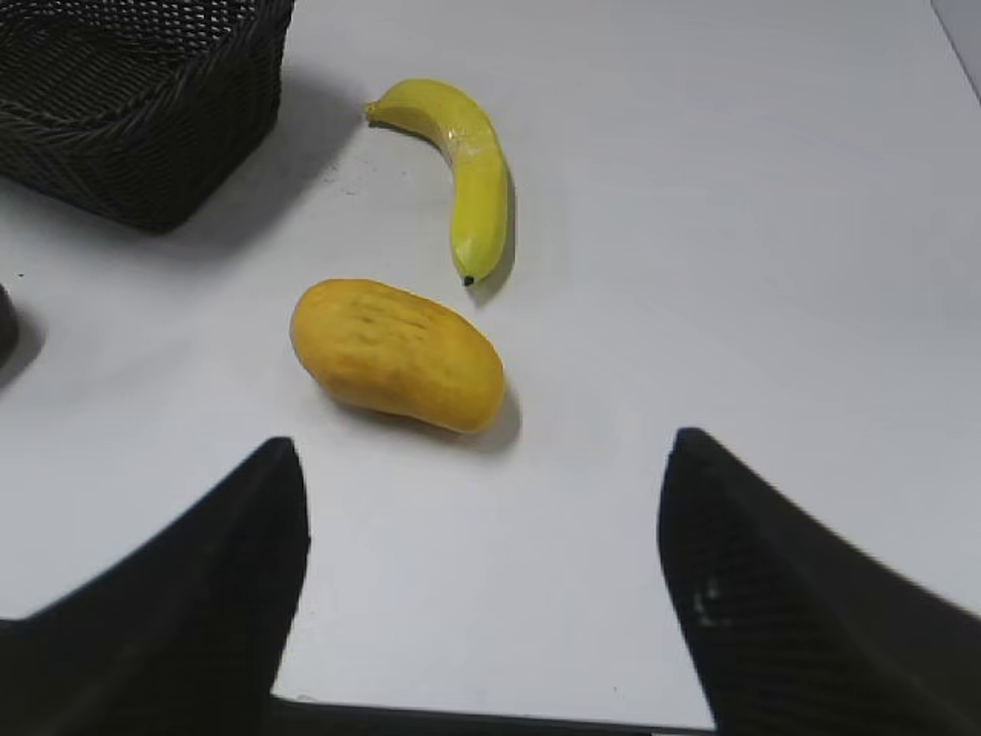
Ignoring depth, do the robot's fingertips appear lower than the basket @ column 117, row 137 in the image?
Yes.

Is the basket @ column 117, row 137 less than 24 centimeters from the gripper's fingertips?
No.

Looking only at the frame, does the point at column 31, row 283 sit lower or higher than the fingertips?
Higher.

